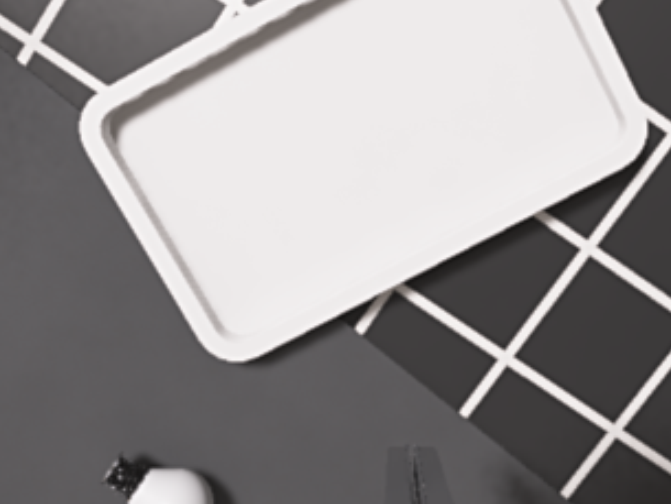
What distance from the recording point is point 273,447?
0.806 feet

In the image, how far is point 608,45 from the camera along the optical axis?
19.0 centimetres

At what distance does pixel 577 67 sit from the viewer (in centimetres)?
20.0

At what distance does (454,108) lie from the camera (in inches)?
8.10

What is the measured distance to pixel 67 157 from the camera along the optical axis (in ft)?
0.73

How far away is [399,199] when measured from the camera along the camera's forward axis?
0.21 meters

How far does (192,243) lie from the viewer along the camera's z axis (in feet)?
0.73
